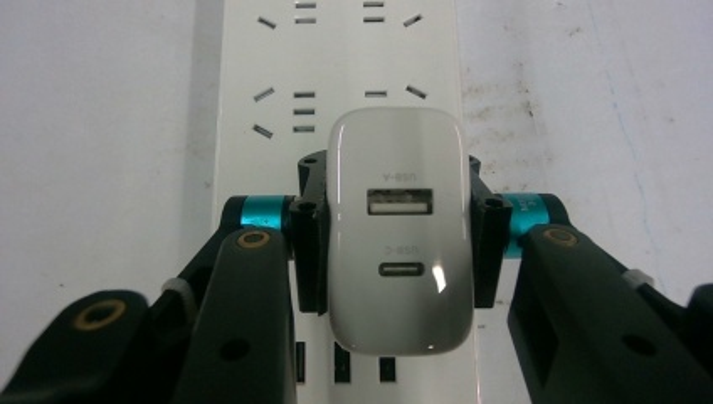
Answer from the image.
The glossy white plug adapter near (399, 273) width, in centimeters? approximately 3.3 centimeters
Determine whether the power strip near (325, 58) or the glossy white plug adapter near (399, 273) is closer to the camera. the glossy white plug adapter
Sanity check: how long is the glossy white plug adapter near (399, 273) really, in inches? approximately 2.3 inches
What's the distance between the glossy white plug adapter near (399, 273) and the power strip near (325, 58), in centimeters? approximately 8.5 centimeters
